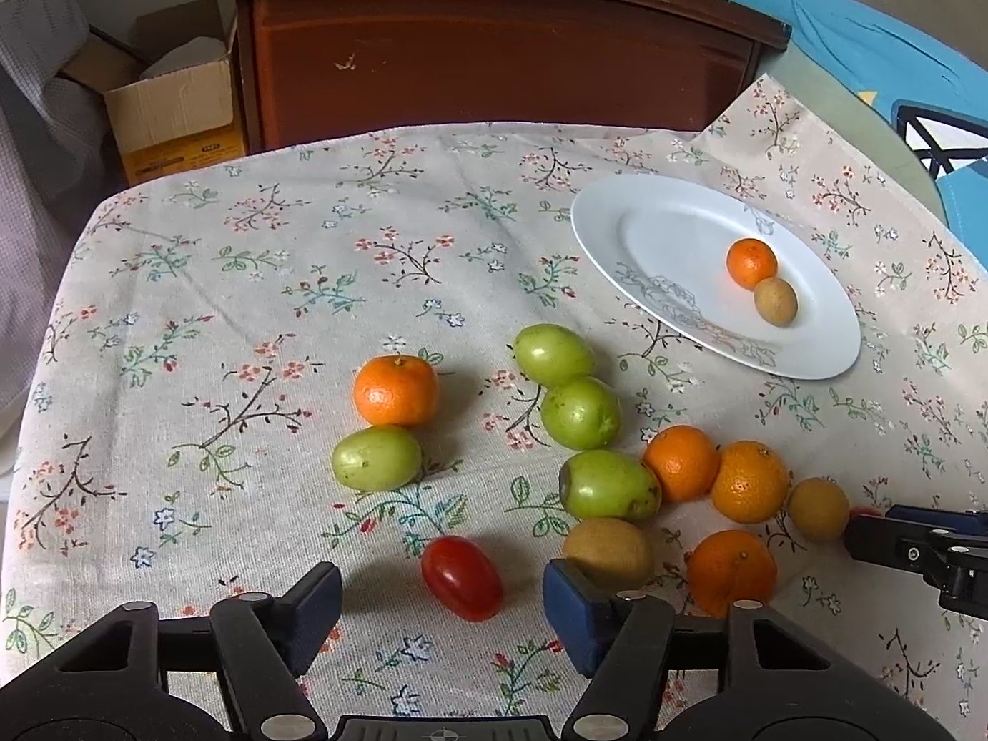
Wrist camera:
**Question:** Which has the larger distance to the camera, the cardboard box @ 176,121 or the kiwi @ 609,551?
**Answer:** The cardboard box

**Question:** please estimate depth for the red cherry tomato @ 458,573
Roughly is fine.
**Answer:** Approx. 6 inches

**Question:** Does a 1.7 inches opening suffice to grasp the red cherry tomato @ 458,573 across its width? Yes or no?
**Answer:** Yes

